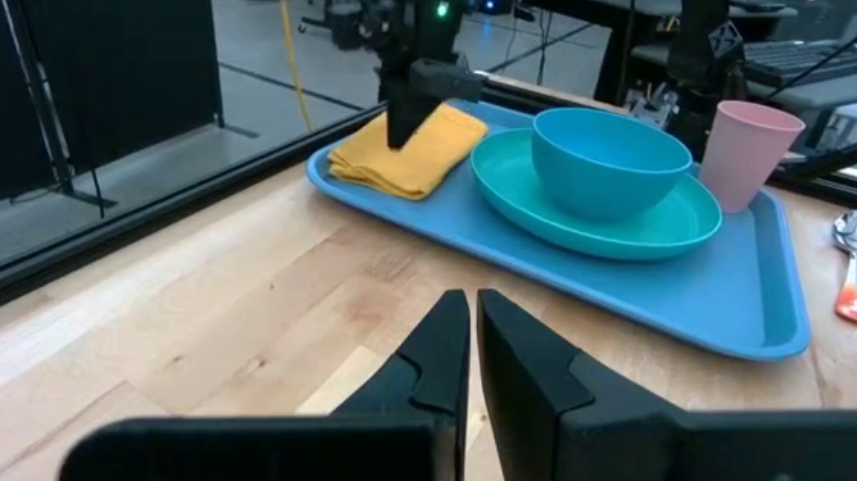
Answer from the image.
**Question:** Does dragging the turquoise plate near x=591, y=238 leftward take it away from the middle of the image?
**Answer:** no

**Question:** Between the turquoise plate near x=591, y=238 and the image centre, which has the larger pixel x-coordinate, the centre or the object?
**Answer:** the object

